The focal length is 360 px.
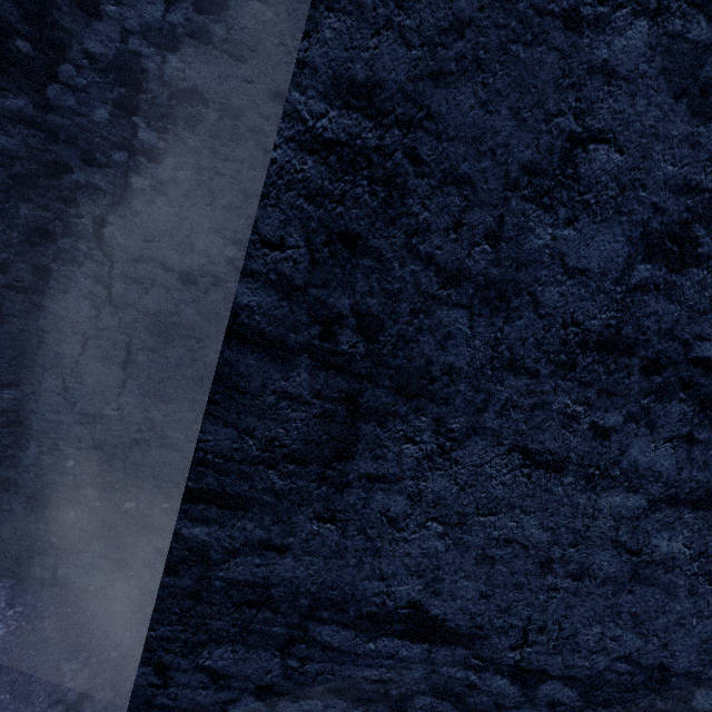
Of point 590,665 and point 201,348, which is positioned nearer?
point 590,665

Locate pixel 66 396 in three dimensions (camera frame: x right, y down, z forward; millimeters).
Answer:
(-3002, 421, 3688)

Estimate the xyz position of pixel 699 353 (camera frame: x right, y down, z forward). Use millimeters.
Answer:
(1219, -10, 1265)

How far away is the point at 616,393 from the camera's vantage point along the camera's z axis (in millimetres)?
1279

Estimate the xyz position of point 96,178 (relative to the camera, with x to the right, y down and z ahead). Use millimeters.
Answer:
(-2391, -1634, 3277)

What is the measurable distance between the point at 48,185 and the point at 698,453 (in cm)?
491

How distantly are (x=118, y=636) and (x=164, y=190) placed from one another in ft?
15.5

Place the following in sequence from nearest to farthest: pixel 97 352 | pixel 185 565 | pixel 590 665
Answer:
pixel 185 565
pixel 590 665
pixel 97 352

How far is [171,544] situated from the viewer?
1.30 metres

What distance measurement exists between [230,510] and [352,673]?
0.90 meters

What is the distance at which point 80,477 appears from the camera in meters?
3.88

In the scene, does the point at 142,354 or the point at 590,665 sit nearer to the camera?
the point at 590,665

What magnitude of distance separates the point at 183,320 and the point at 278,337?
286 centimetres

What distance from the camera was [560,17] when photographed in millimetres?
1019

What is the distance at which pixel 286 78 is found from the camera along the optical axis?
10.5ft

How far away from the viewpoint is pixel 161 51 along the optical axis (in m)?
3.10

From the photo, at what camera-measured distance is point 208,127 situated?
3.25 m

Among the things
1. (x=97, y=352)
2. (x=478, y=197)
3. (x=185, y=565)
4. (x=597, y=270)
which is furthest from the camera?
(x=97, y=352)

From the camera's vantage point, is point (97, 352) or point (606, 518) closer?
point (606, 518)

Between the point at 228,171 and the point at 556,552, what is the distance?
3.73 metres

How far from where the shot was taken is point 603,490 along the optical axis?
1.36 m

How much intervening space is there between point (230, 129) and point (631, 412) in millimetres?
3702

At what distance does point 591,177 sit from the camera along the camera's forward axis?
1.12 metres
